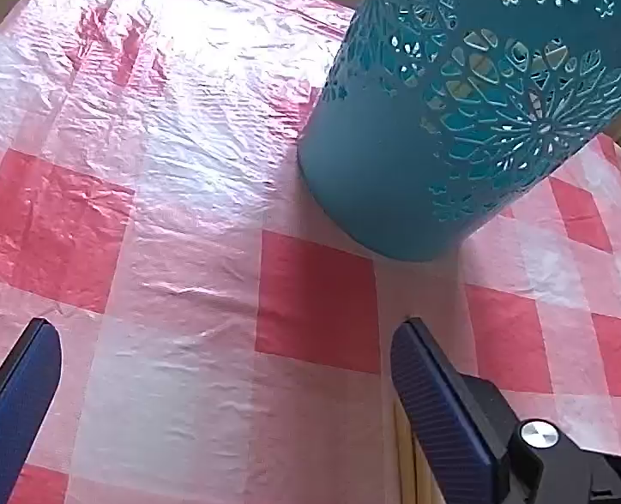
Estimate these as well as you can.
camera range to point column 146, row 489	14.4 cm
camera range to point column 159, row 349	17.1 cm
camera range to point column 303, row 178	24.9 cm
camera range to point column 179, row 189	21.1 cm
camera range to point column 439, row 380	9.8 cm
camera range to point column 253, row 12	30.8 cm
